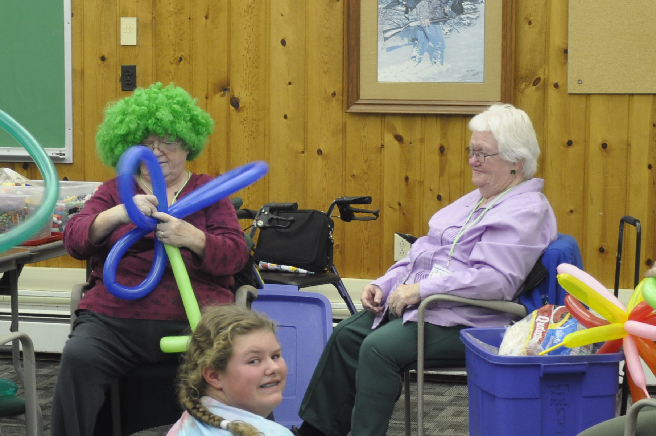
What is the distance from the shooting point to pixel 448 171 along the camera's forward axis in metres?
5.30

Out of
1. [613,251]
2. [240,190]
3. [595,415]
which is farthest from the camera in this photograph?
[613,251]

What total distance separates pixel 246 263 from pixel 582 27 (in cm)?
205

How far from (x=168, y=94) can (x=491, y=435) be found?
1403 mm

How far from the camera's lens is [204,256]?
366cm

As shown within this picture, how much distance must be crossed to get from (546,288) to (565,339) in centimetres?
69

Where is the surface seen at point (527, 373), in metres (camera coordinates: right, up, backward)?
(0.52, -0.40, -3.27)

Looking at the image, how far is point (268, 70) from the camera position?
5402 mm

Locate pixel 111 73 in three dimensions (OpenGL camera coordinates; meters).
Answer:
(-0.96, 0.64, -5.52)

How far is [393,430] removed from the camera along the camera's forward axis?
14.8ft

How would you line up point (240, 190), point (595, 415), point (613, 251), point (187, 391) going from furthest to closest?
point (613, 251) → point (240, 190) → point (595, 415) → point (187, 391)

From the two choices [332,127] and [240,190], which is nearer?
[240,190]

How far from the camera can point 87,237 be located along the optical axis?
12.1 feet

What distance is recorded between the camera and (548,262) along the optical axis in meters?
3.77

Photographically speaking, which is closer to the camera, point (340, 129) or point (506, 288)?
point (506, 288)

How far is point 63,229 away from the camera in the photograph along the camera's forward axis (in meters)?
4.04

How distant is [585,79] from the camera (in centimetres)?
516

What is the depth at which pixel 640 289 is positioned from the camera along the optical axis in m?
2.84

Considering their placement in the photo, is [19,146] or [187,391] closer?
[187,391]

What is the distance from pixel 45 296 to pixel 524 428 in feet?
9.83

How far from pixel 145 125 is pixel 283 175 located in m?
1.72

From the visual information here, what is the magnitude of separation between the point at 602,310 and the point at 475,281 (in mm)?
686

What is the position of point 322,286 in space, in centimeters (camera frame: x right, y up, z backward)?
(-3, -31, -553)
